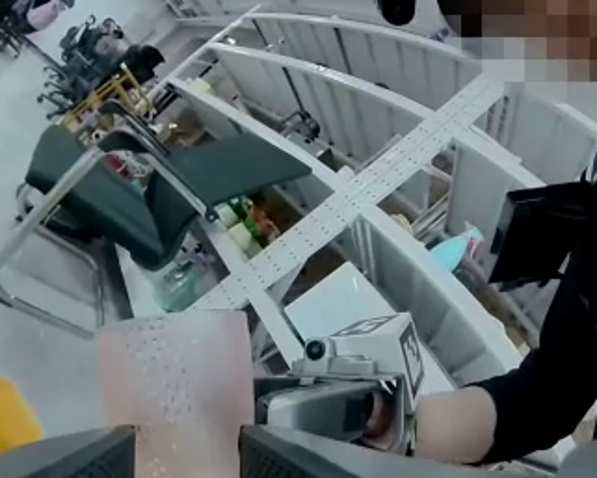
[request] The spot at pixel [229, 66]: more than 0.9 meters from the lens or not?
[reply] yes
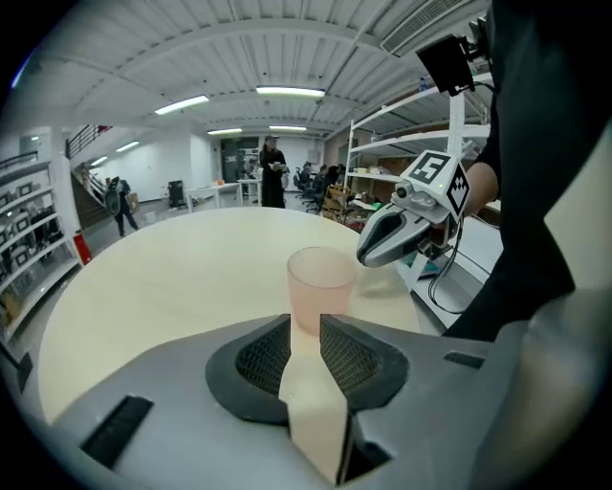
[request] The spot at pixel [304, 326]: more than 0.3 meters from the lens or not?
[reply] no
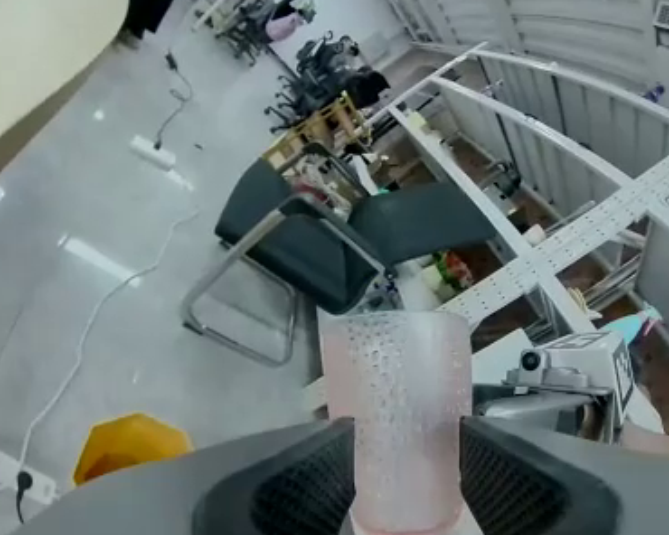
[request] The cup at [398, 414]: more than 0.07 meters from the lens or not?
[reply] yes
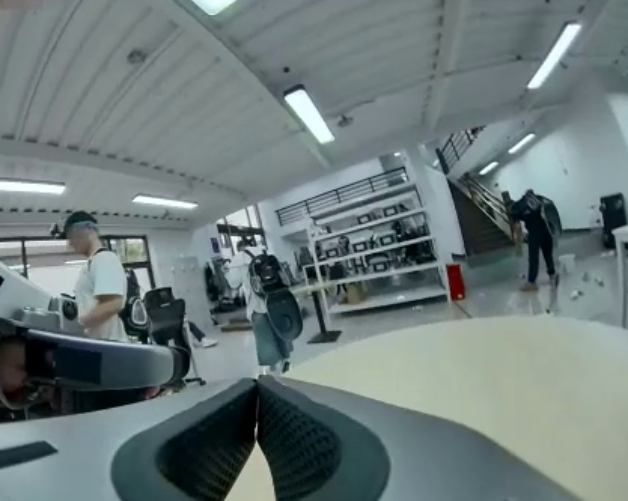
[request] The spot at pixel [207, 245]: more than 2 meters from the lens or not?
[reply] yes
